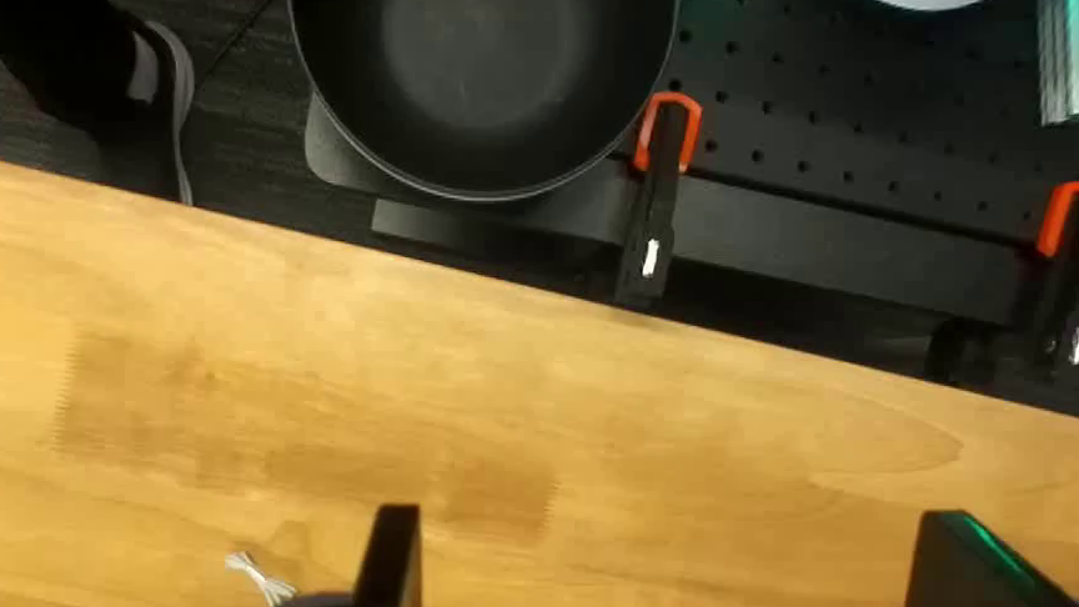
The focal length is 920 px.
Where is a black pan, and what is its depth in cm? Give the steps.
Location: (485, 56)
Opposite edges: (311, 91), (652, 91)
Size in the image = 652 − 311 = 341 px
Physical size ≈ 19.0 cm
Distance = focal length × physical size / size in the image = 920 × 19.0 / 341 = 51.3 cm
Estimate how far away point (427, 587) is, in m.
0.518
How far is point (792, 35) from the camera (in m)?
0.573
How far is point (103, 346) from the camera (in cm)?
49.4
